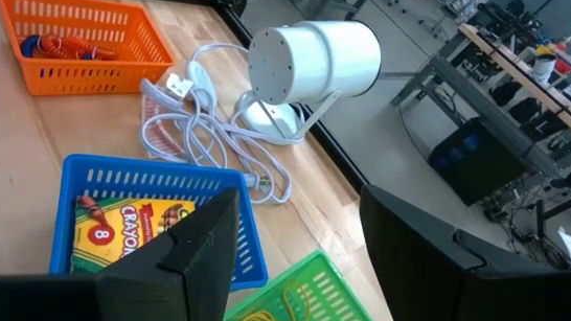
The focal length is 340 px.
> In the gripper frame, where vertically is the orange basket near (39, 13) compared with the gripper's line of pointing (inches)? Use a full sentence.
In the wrist view, the vertical jog that puts the tool tip in line with the orange basket near (39, 13) is 2.5 inches up.
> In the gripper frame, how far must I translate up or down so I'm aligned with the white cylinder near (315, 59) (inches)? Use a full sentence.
For the arm to point straight at the white cylinder near (315, 59), its up/down shift in the gripper's own frame is 0.5 inches up.
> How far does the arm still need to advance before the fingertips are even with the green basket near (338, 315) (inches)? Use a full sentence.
The gripper's remaining advance to be level with the green basket near (338, 315) is 5.8 inches.
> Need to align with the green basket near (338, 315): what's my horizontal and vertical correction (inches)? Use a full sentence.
Pointing the fingers straight at the green basket near (338, 315) calls for a shift of 1.9 inches to the right and 8.0 inches down.
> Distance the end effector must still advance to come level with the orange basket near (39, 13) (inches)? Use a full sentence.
Projected onto the approach axis, the distance from the fingertips to the orange basket near (39, 13) comes to 11.8 inches.
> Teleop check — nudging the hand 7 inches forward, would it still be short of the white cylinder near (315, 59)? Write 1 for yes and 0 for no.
1
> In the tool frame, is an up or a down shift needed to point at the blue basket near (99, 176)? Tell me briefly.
Move the gripper down.
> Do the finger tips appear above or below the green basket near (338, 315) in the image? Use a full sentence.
The finger tips appear above the green basket near (338, 315) in the image.
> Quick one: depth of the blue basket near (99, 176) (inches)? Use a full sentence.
The estimated depth of the blue basket near (99, 176) from the camera is 10.8 inches.
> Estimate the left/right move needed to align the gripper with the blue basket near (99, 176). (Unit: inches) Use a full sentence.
The left/right gap between the gripper fingers and the blue basket near (99, 176) measures 6.0 inches to the left.
